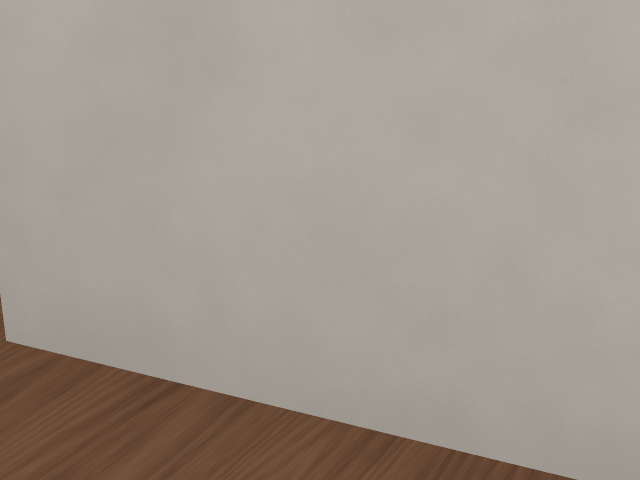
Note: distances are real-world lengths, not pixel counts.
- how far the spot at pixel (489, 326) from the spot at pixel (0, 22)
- 18.6 cm
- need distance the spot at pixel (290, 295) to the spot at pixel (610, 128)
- 11.4 cm
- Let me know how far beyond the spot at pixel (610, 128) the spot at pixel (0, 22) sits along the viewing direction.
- 7.0 cm
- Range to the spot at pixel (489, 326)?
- 29.7 cm
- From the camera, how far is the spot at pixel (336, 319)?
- 31.8 cm
